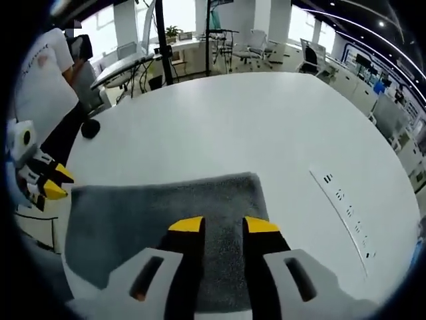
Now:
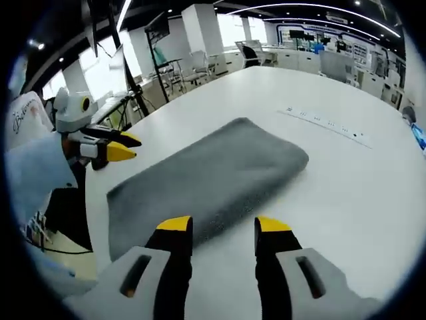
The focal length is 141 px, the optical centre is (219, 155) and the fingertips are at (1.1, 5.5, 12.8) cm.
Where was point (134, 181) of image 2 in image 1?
[96, 194]
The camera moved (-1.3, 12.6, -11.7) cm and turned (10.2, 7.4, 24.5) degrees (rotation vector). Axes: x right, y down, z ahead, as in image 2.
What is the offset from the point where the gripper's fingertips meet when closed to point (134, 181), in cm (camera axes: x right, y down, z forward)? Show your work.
In image 1: (96, 194)
Lens distortion: too large to triangulate
Depth ≈ 23.5 cm
Right of the camera ≈ -16.8 cm
Down from the camera ≈ 5.2 cm
From the fingertips = (right, down, depth) − fingertips = (-16.8, 5.2, 23.5) − (1.1, 5.5, 12.8) = (-17.9, -0.3, 10.7) cm
Between the fingers? no
